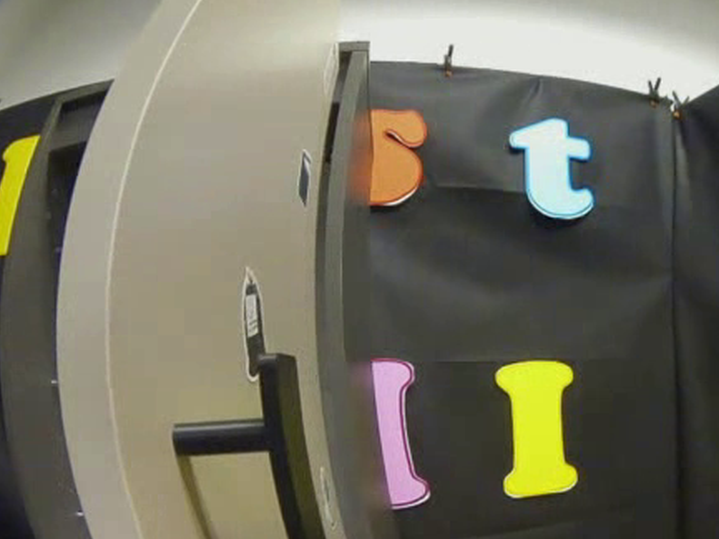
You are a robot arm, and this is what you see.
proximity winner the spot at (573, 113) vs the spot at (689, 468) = the spot at (689, 468)
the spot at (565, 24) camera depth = 123 cm
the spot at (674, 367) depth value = 94 cm
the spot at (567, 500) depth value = 88 cm
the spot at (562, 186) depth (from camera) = 105 cm
